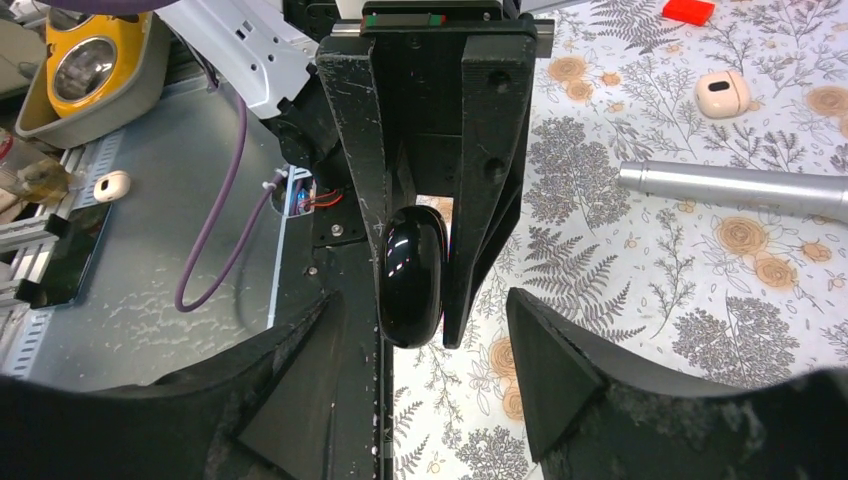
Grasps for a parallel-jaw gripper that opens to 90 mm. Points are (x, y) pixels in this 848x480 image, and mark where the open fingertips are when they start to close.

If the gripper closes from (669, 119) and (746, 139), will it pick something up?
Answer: No

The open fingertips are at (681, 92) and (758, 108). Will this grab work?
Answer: Yes

